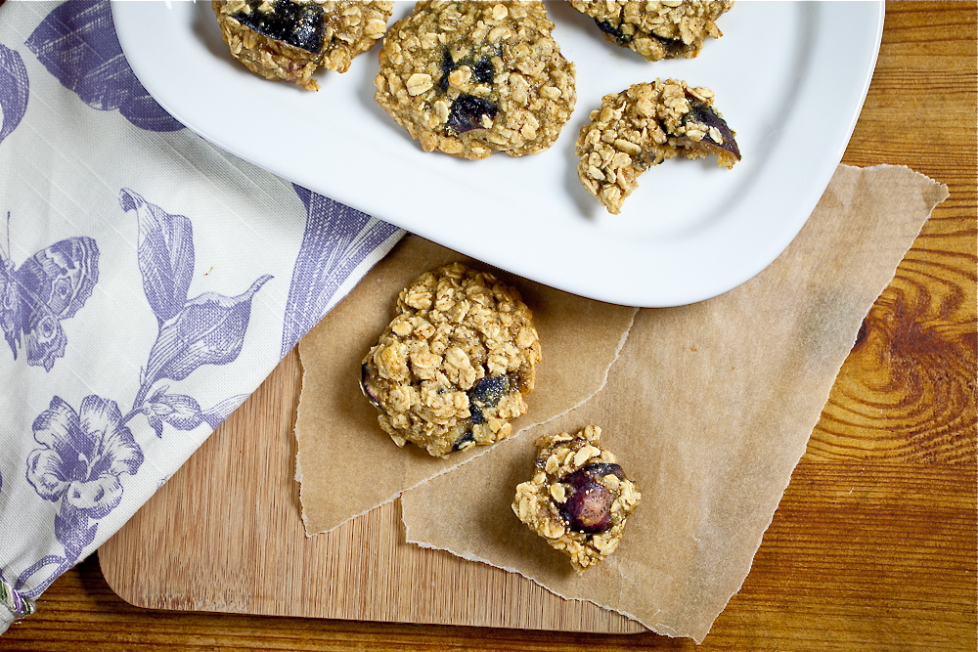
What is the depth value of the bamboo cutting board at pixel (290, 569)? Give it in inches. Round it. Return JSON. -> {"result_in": 17}
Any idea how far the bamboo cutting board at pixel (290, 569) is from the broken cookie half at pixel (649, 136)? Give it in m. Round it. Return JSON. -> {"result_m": 0.22}
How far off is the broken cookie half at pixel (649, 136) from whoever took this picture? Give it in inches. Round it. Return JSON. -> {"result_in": 15}
